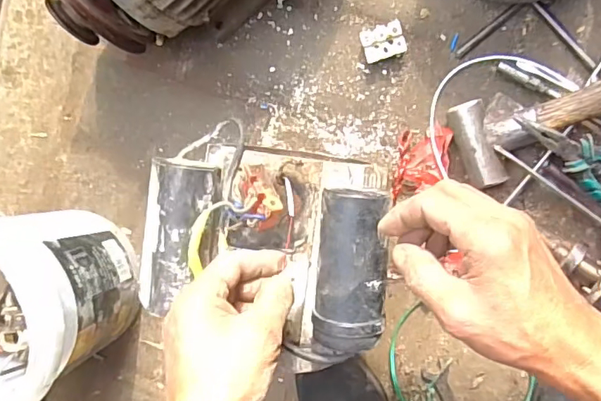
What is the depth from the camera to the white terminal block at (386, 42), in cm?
55.0
